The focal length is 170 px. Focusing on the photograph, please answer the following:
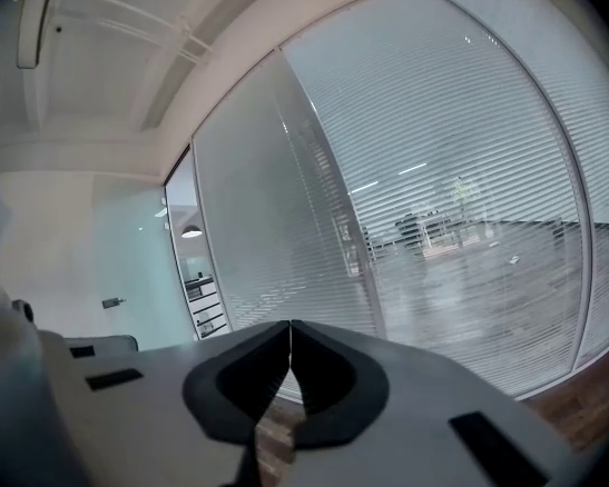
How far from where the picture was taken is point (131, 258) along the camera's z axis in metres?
1.39

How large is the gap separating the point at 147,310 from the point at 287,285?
1.85m

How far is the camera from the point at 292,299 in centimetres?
91.9

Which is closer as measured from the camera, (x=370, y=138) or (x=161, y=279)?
(x=370, y=138)

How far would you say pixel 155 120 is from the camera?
5.521ft

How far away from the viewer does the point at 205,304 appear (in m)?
2.21

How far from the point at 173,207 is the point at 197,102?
1.38 metres

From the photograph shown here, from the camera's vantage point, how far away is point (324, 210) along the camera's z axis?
30.76 inches

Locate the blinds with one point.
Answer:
(454,204)

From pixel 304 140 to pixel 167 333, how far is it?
239.9 centimetres

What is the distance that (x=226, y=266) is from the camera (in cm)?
117.6

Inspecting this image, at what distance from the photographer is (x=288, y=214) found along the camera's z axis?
87.4cm

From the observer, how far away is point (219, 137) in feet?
3.58

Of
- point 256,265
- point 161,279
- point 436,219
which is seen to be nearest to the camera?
point 436,219

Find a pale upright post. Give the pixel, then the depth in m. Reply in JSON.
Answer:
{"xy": [360, 249], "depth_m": 0.703}

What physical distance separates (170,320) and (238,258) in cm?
149.9

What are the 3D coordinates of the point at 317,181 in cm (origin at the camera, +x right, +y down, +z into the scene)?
(6.7, -29.5, 77.8)

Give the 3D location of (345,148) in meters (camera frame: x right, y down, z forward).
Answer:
(0.188, -0.420, 0.682)

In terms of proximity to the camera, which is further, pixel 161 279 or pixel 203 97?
pixel 161 279
